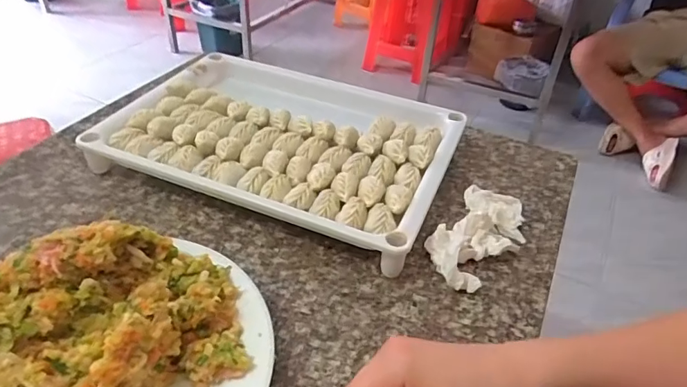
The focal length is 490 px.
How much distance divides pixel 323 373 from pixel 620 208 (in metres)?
1.630

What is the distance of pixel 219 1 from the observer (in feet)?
7.580

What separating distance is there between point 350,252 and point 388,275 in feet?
0.150

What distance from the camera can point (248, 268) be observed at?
0.460 meters

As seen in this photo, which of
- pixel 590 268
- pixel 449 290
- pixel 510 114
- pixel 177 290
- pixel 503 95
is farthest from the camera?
pixel 510 114

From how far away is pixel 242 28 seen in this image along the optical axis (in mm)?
2103

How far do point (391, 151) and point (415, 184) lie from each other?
50mm

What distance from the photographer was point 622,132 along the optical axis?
188.4 cm

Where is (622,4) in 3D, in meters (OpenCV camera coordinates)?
(1.254, -0.847, 2.196)

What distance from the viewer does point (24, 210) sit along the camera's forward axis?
50.4 cm

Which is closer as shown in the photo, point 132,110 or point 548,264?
point 548,264

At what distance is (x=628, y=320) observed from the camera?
135.3 centimetres

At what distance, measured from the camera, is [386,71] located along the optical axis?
93.46 inches

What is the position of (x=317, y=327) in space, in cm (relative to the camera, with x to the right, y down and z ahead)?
(-2.2, 11.3, 41.4)

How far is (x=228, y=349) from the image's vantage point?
356mm

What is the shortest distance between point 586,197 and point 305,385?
1.584m

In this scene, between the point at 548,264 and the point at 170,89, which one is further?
the point at 170,89

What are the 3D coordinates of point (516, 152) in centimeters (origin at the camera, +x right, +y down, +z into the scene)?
(22.3, -5.3, 62.9)

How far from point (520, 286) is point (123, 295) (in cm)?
34.6

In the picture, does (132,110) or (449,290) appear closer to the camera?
(449,290)

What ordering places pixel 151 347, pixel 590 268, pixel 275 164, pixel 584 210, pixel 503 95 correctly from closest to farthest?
pixel 151 347 < pixel 275 164 < pixel 590 268 < pixel 584 210 < pixel 503 95

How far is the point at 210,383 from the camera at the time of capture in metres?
0.353

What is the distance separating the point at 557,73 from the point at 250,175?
6.497 feet
